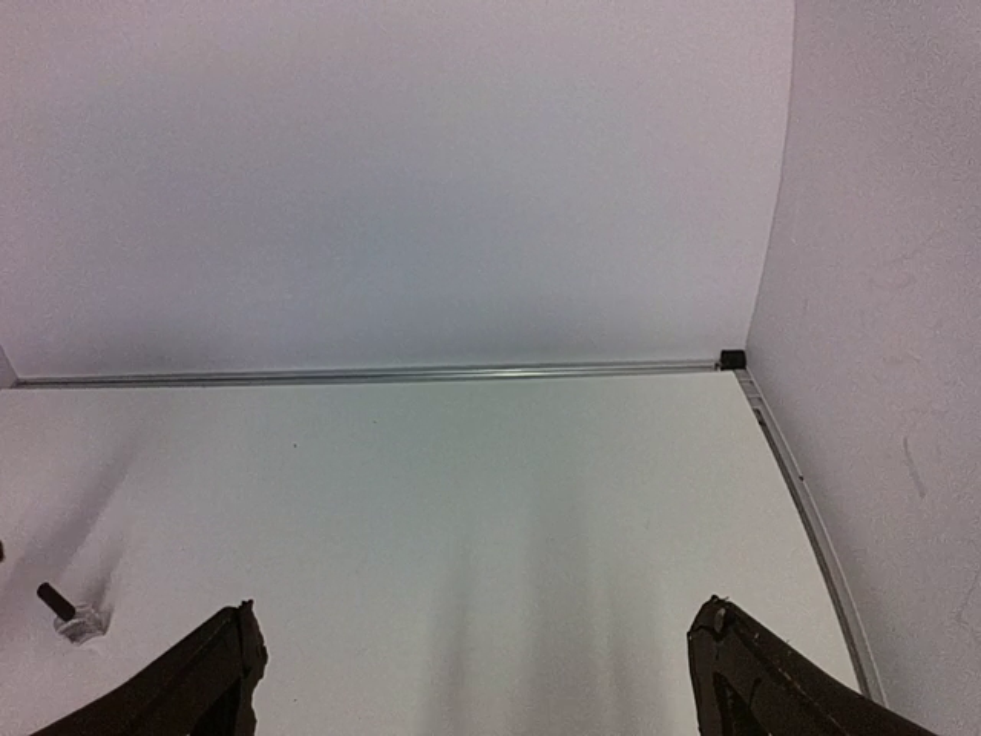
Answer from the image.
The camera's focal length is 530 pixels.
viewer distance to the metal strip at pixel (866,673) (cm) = 26.3
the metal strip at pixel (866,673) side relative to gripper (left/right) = right
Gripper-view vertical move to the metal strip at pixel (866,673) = down
